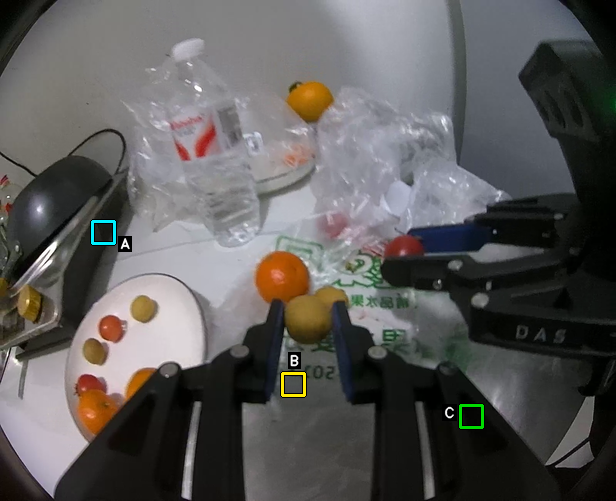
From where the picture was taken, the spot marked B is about 14 cm away.
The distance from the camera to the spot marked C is 4 cm.
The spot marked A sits 29 cm from the camera.
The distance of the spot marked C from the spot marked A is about 48 cm.
